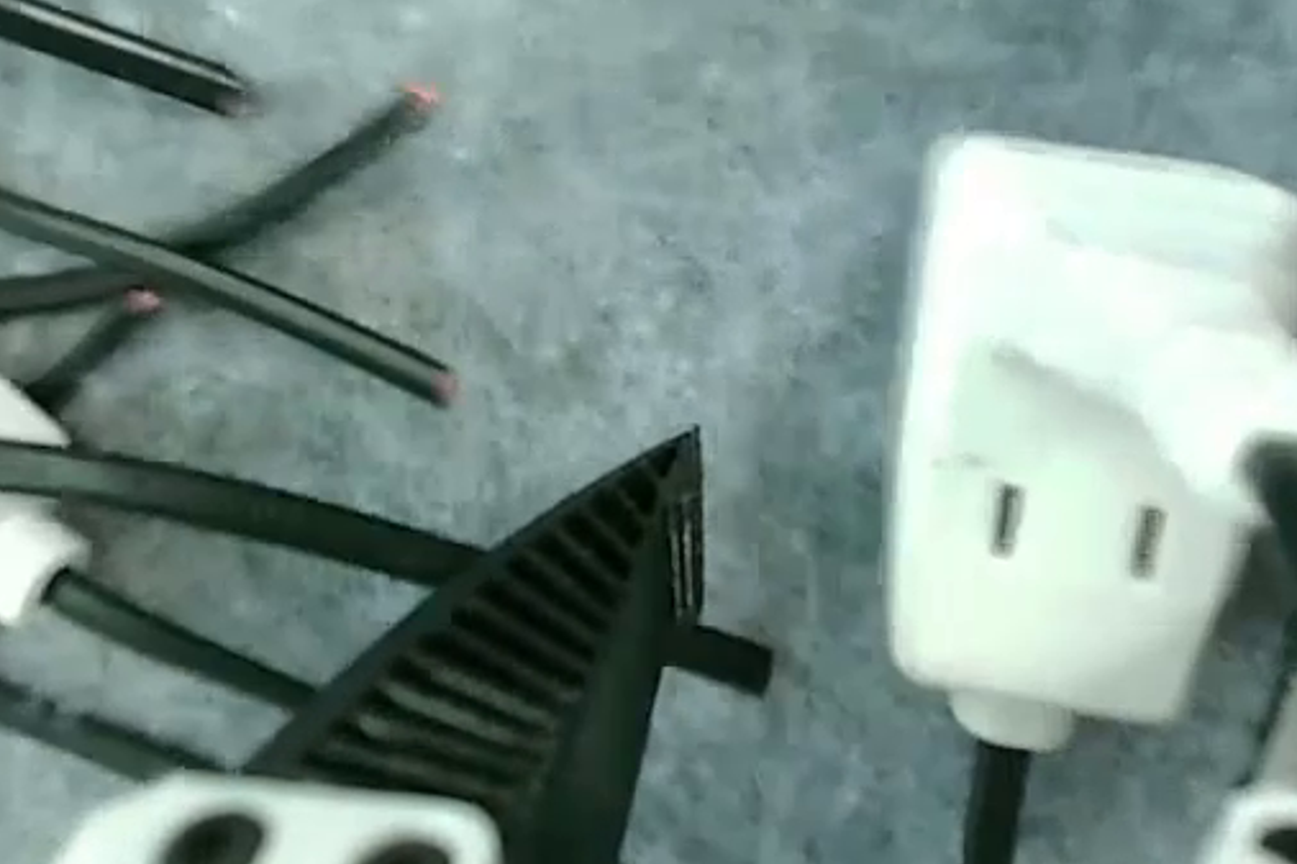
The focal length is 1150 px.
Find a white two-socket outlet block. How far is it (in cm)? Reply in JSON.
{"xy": [1057, 567], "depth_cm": 10.3}
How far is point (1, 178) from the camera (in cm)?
13.5
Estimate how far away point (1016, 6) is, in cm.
10.9
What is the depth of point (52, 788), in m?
0.151
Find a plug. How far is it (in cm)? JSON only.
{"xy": [3, 547], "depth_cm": 12.5}
